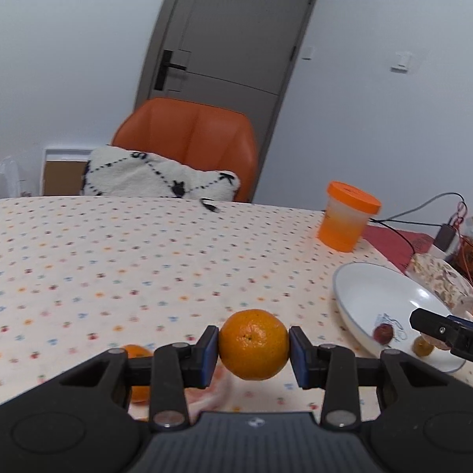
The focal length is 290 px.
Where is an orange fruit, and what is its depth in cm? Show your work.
Pixel: (252, 338)
Opposite edges: (253, 309), (253, 380)
Span in pixels = 380 - 309 = 71 px
Actual span ≈ 3.5 cm
Distance = focal length × actual span / span in pixels = 290 × 3.5 / 71 = 14.3 cm
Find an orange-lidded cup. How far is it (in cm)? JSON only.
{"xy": [351, 207], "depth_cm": 46.6}
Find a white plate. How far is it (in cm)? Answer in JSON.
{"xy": [373, 294], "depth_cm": 38.8}
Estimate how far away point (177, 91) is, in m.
1.368
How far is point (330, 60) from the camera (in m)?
1.254
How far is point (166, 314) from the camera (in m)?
0.270
